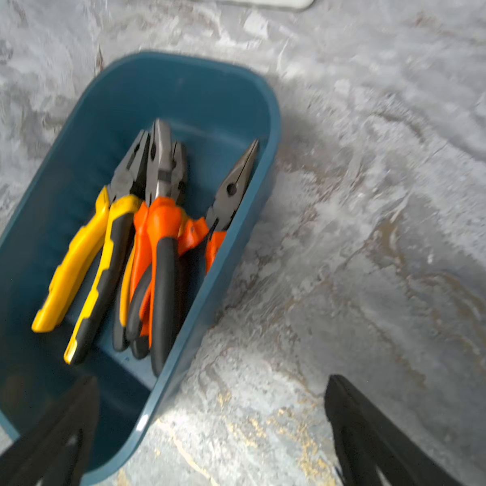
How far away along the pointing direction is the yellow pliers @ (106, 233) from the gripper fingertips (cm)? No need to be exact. 13 centimetres.
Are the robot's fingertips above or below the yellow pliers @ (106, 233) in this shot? Below.
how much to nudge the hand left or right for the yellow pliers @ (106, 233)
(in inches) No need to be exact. Left 3 inches.
